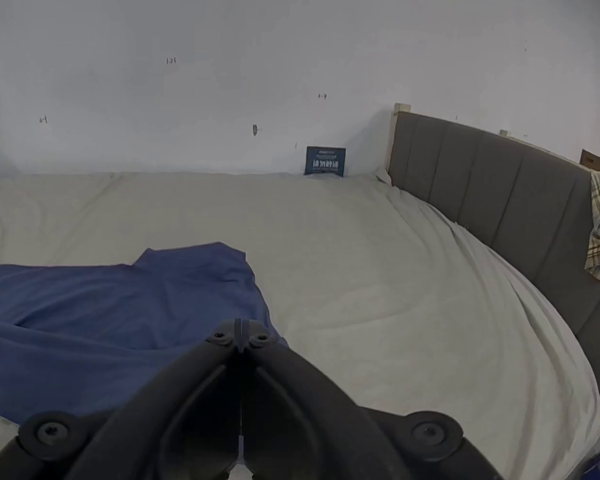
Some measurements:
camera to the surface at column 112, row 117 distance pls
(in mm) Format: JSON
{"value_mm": 844}
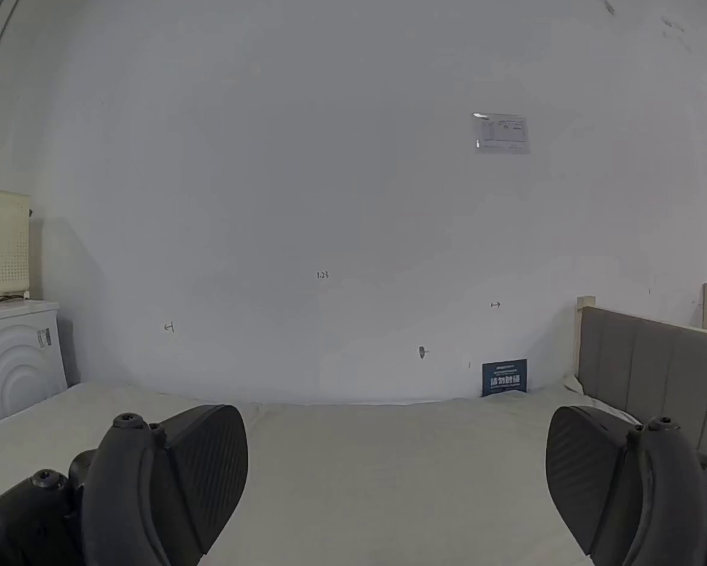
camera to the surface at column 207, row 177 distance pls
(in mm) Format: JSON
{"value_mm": 1215}
